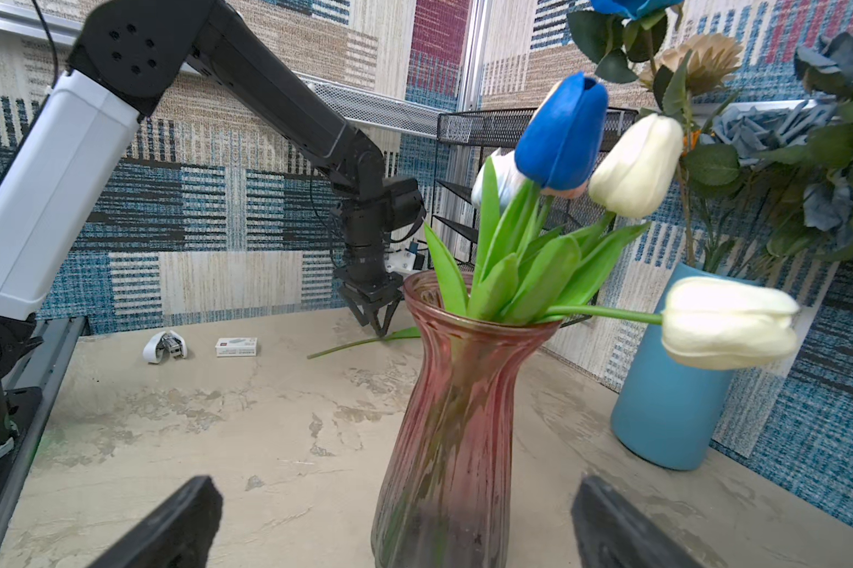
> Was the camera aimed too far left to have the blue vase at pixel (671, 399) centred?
yes
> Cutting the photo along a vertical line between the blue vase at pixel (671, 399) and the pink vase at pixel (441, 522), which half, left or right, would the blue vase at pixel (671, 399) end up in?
right
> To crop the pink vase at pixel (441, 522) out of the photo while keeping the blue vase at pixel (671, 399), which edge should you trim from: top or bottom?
bottom
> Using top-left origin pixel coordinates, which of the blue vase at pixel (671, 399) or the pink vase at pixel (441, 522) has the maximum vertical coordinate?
the pink vase
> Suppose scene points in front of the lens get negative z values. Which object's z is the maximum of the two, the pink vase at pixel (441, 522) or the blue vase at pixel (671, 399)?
the pink vase
